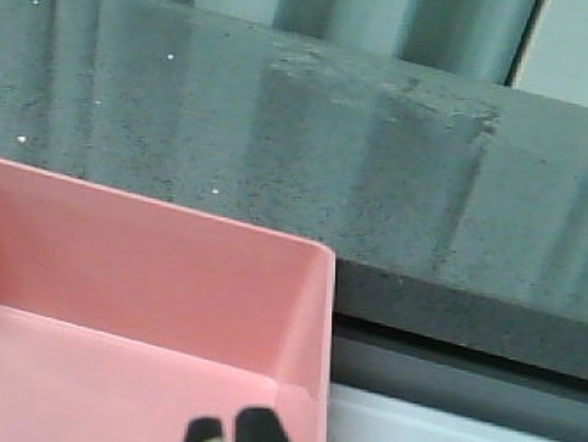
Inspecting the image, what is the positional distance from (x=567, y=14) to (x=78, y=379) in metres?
0.808

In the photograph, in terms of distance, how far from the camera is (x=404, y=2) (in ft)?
3.696

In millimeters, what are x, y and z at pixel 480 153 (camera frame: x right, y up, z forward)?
(174, 63, 823)

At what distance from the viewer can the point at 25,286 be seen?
544 millimetres

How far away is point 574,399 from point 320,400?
0.255 metres

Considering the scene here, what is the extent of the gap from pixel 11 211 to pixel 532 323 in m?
0.330

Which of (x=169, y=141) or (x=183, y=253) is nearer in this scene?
(x=183, y=253)

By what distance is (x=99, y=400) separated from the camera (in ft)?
1.612

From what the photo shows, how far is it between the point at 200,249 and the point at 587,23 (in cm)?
73.2

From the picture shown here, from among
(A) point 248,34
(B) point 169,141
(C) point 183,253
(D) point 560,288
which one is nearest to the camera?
(C) point 183,253

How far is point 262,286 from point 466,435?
16.8 centimetres

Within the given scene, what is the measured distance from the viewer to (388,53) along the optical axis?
3.770 ft

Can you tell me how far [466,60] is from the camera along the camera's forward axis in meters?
1.143

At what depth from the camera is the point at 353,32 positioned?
1.161 meters

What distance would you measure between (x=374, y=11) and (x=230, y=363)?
712 millimetres

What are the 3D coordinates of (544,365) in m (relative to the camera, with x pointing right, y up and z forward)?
(0.158, -0.092, 0.553)

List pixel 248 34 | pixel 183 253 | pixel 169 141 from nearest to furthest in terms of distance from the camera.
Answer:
pixel 183 253 < pixel 169 141 < pixel 248 34

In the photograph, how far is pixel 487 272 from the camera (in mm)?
571

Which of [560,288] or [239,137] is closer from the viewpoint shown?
[560,288]

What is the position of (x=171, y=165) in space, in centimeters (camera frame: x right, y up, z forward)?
(-8.8, 4.0, 61.3)

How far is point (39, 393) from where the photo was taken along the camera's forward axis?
483mm

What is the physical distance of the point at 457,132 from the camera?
34.25 inches
